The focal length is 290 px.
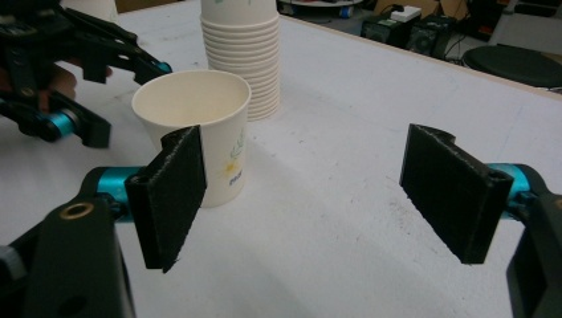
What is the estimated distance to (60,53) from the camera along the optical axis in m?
0.22

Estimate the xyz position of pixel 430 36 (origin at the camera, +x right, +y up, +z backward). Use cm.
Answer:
(80.1, 65.5, -153.4)

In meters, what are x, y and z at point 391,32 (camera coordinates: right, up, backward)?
(0.578, 0.657, -1.493)

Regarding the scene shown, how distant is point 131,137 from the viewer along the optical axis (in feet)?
0.91

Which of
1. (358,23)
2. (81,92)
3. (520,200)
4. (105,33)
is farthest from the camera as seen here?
(358,23)

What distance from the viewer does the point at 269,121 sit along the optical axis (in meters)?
0.30

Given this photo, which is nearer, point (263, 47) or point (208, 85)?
point (208, 85)

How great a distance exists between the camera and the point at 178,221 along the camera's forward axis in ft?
0.28

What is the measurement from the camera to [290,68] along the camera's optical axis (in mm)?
397

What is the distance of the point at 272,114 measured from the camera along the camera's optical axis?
0.31 meters

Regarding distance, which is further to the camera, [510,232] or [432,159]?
[510,232]

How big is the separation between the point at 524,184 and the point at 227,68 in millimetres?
236

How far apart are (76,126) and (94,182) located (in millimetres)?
134

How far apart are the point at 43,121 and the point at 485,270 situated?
291 millimetres

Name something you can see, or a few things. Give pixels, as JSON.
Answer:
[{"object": "flowered paper cup", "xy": [200, 119]}]

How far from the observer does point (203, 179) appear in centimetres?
11.0

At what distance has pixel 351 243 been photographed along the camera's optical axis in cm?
19.4

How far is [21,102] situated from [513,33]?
1.93m
